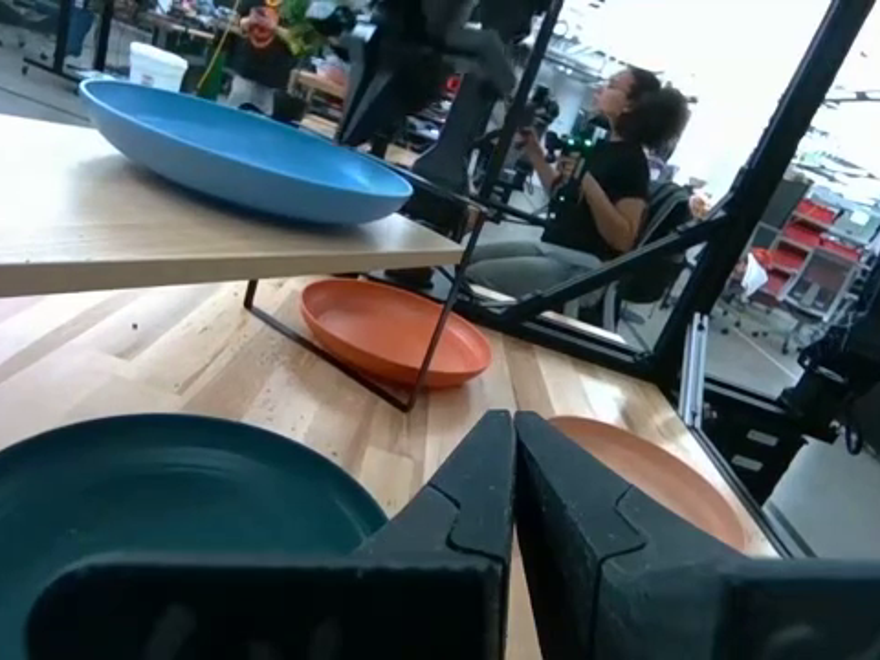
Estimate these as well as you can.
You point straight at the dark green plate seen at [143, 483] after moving 17.3 centimeters left and 11.7 centimeters down.
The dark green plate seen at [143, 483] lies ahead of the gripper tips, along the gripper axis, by 15.8 centimeters.
